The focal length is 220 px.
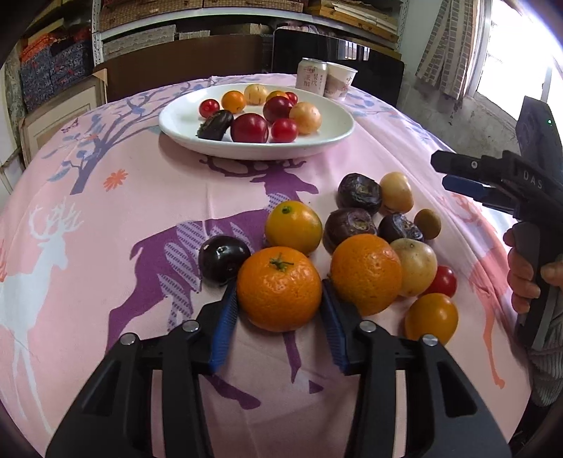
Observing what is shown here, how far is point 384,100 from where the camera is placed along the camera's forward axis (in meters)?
1.191

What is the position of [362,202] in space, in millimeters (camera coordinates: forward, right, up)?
(167, 69, 24)

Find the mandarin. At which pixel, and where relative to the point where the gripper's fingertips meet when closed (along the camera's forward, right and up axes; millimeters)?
(279,288), offset (-34, 1, 9)

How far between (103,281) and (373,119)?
461 millimetres

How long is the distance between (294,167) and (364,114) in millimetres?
268

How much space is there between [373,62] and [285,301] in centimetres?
156.1

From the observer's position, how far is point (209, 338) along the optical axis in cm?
7.2

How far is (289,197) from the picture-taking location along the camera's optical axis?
185 millimetres

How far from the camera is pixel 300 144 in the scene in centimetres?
17.7

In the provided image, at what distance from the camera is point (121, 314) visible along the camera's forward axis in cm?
10.4

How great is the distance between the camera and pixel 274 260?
10.6 centimetres

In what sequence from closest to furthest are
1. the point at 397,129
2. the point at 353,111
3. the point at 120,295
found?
the point at 120,295 < the point at 397,129 < the point at 353,111

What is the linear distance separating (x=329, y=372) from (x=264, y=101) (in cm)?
36.8

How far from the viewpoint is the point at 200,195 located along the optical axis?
176 millimetres

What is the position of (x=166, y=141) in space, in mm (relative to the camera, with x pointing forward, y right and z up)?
(228, -140, 113)

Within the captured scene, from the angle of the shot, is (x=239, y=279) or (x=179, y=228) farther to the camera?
(x=179, y=228)

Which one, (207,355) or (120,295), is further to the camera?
(120,295)

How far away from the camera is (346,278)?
99 mm
